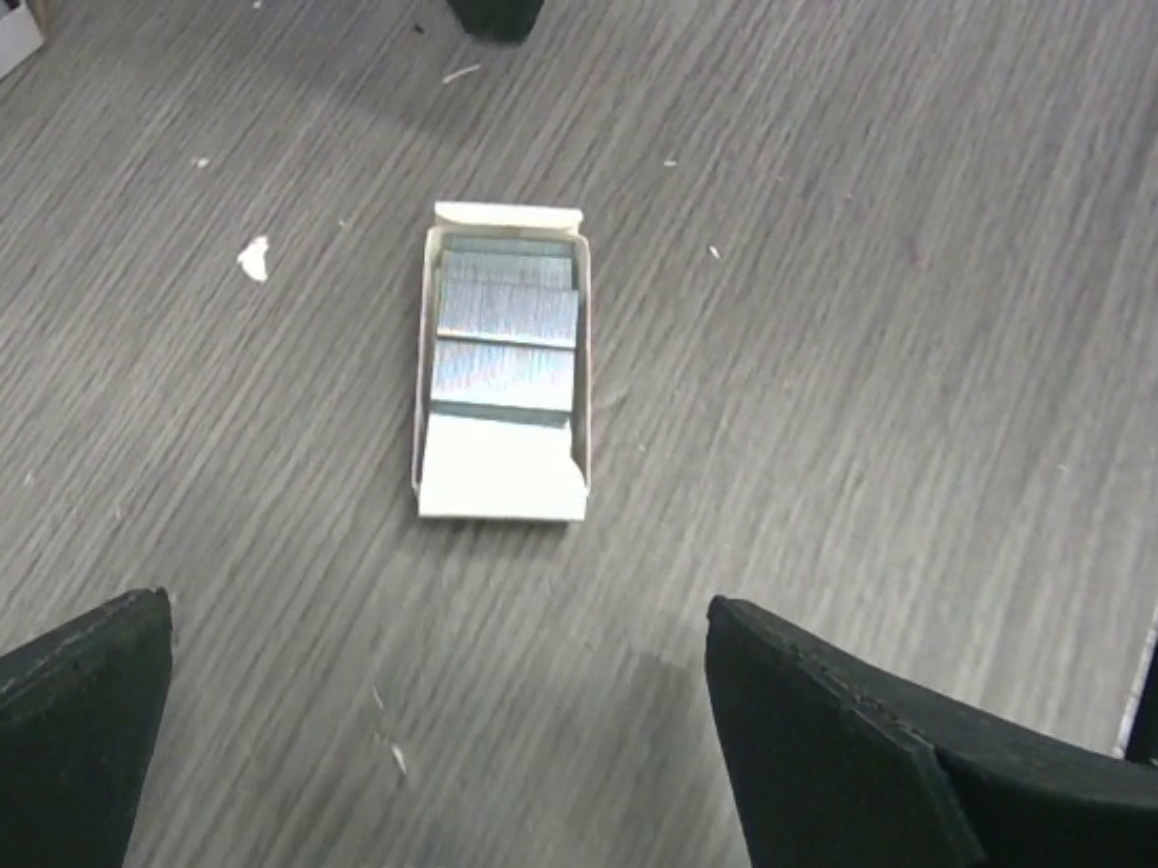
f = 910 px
Is the box at pixel x=494, y=471 more than 70 mm wide, edge to edge? Yes or no?
No
